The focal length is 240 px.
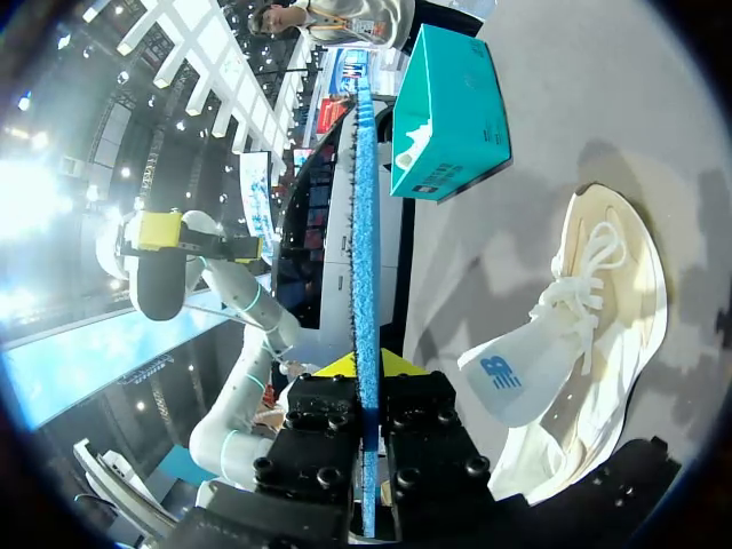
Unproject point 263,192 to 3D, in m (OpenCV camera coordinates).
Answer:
(-3.019, -1.984, 6.140)

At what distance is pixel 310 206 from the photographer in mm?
2601

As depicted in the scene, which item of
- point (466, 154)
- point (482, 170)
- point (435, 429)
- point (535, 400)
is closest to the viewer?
point (435, 429)

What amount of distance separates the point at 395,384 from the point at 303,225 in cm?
268.2

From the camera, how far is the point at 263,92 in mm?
6096

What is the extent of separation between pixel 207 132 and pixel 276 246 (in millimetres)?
5184

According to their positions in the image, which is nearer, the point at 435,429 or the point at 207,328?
the point at 435,429

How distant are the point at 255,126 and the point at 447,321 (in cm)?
834.4

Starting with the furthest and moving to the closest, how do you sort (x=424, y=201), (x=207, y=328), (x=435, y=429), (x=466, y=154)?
(x=207, y=328) → (x=424, y=201) → (x=466, y=154) → (x=435, y=429)

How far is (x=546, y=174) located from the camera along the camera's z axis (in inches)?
9.36

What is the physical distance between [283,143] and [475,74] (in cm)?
763.2

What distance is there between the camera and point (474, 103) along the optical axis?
0.302 metres

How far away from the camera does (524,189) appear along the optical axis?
28.8 cm

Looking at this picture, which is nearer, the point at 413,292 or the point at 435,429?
the point at 435,429

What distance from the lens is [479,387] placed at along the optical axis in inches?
4.48

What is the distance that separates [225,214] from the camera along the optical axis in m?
6.147

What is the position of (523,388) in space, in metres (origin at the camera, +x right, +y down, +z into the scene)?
(0.085, 0.070, 0.103)

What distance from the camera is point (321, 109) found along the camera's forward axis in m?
5.993

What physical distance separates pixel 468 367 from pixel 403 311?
98.40 inches

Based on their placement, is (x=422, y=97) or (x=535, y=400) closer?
(x=535, y=400)

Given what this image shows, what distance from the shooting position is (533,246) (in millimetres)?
273

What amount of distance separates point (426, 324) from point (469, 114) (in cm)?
58.4

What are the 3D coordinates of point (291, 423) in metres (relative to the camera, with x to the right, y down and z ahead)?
(-0.025, 0.051, 0.062)
